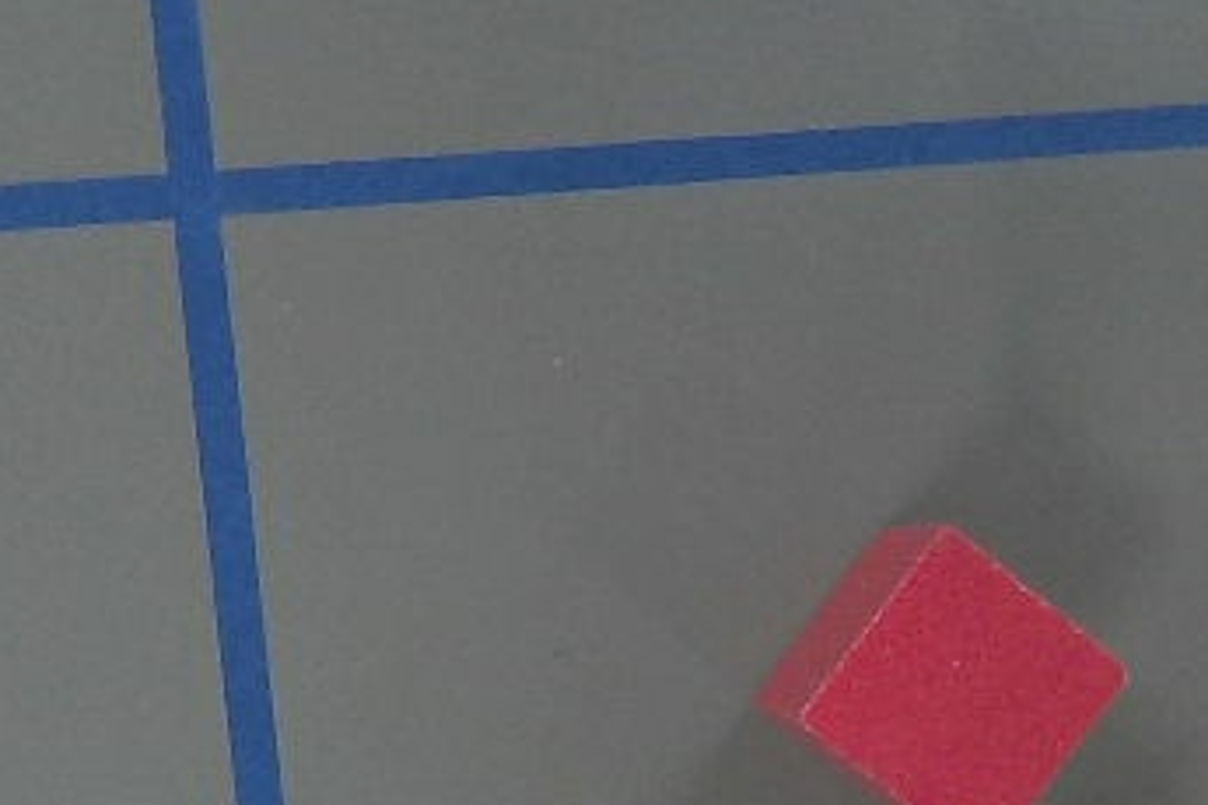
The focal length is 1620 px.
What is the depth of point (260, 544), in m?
0.36
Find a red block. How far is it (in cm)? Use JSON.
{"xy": [936, 673], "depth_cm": 32.5}
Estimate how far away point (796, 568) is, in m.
0.37
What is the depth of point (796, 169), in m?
0.37
